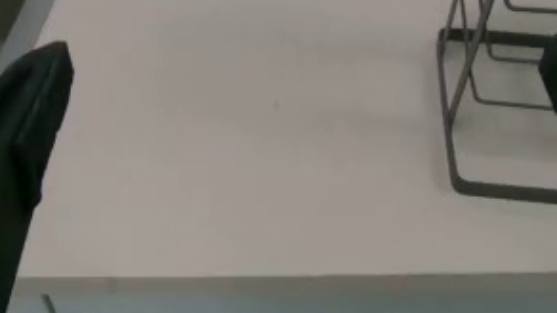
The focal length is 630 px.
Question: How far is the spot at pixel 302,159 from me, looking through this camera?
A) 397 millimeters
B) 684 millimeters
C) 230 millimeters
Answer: A

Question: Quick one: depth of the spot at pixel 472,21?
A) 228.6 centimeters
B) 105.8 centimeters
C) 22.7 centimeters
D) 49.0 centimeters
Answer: D

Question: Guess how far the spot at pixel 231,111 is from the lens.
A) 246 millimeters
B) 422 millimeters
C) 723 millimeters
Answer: B

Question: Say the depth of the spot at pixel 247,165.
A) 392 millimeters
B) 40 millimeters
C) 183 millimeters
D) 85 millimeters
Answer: A

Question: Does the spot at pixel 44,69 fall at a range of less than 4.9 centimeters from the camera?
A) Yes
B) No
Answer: B

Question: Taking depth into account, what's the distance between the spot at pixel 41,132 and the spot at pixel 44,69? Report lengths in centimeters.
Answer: 1.4 centimeters.

